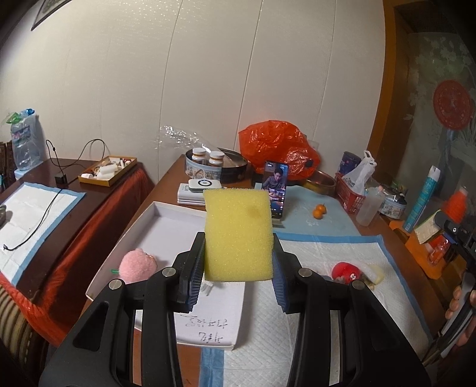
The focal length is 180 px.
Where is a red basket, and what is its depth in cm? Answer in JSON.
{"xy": [351, 200], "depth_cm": 63.0}
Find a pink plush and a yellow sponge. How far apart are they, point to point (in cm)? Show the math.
Pink plush: at (137, 265), depth ≈ 26.9 cm
Yellow sponge: at (238, 229), depth ≈ 10.4 cm
Gap in the image plane ≈ 20.1 cm
Depth gap = 26.9 − 10.4 = 16.5 cm
Total distance = √(gap in the image plane² + depth gap²) = √(20.1² + 16.5²) = 26.0 cm
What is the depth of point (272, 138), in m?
0.650
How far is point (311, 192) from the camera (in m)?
0.699
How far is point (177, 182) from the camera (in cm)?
63.2
